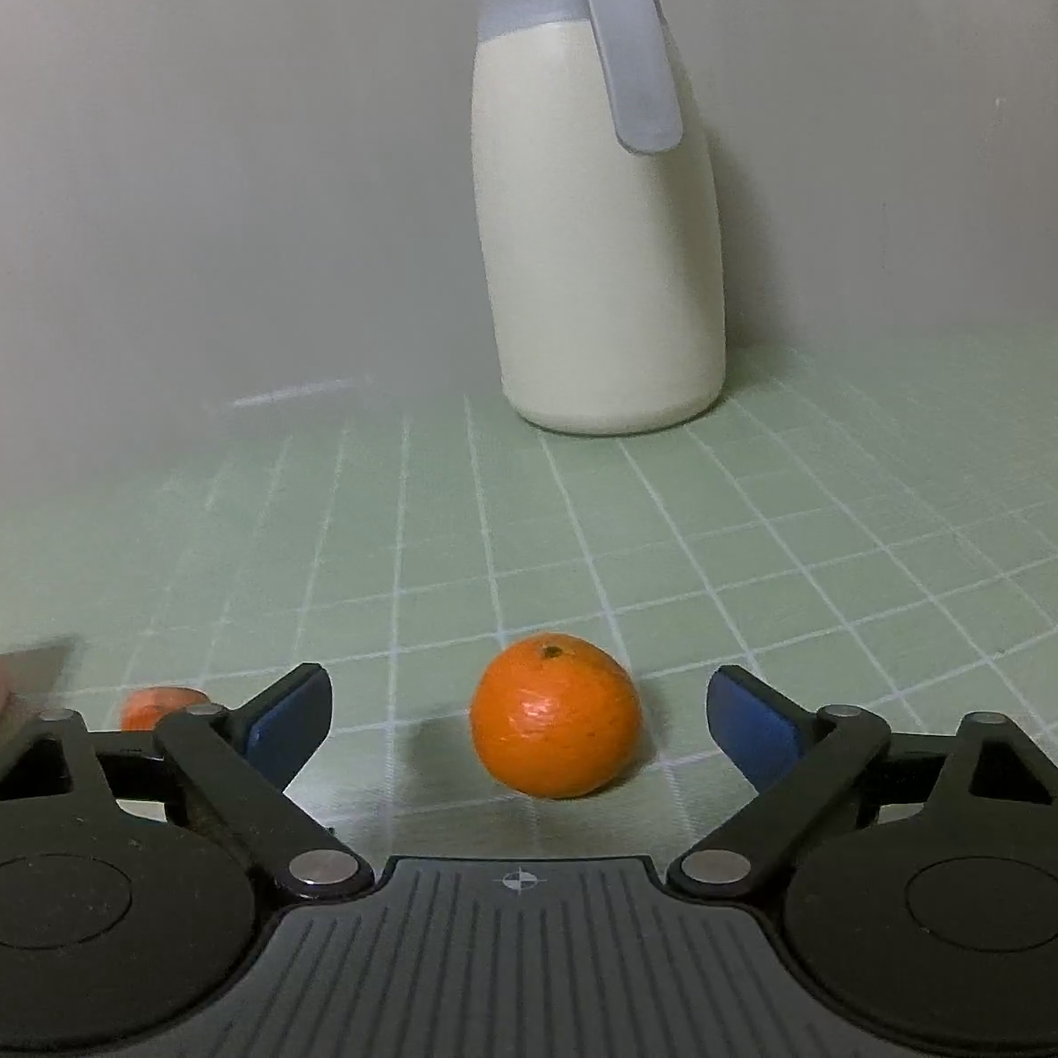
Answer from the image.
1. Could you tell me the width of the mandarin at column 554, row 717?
approximately 4.3cm
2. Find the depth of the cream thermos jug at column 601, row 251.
approximately 29.4cm
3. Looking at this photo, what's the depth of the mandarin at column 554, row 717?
approximately 15.0cm
